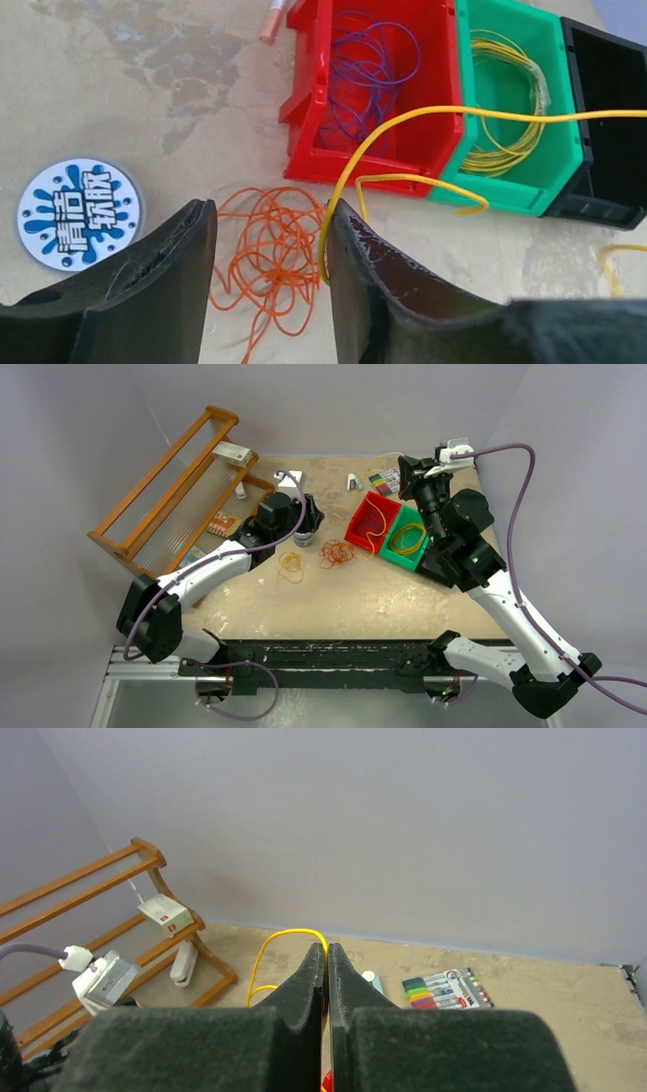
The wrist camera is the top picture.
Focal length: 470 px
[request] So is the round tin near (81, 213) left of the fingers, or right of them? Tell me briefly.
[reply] For alignment with the round tin near (81, 213), the direction of travel is left.
